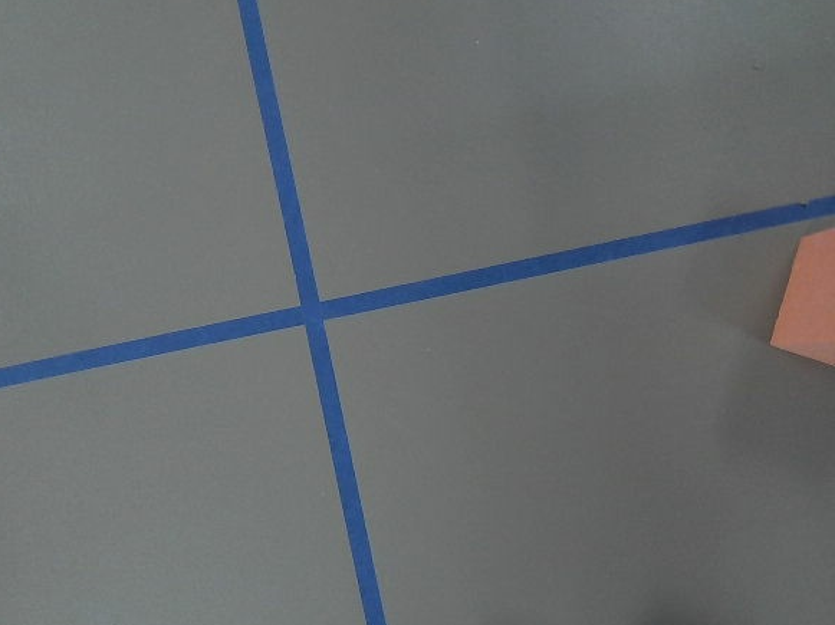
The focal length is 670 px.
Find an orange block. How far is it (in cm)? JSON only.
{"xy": [809, 296], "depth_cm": 33.1}
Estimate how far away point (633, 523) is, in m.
0.351
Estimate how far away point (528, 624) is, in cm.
35.1
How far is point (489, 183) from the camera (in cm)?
35.3
